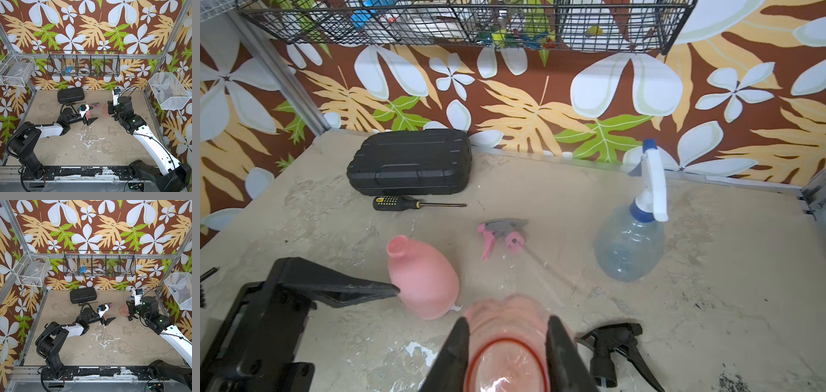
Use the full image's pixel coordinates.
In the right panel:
- whether the grey-and-pink nozzle @ (503, 233) is farther from the viewer than the pink bottle @ (422, 275)
Yes or no?
- yes
- whether the white-and-blue nozzle @ (651, 184) is farther from the viewer than the black spray nozzle @ (602, 348)
Yes or no?
- no
- whether the screwdriver @ (416, 203) is farther from the viewer than the spot at (556, 290)
Yes or no?
- yes
- whether the spot at (782, 214) is farther from the viewer than the spot at (774, 9)
Yes or no?
- yes
- whether the spot at (253, 258) is farther from the viewer than the spot at (258, 177)
Yes or no?
- no
- Calculate the distance from the black spray nozzle @ (602, 348) to the spot at (556, 290). Report lengths in meters. Roughly is fine.
- 0.09 meters
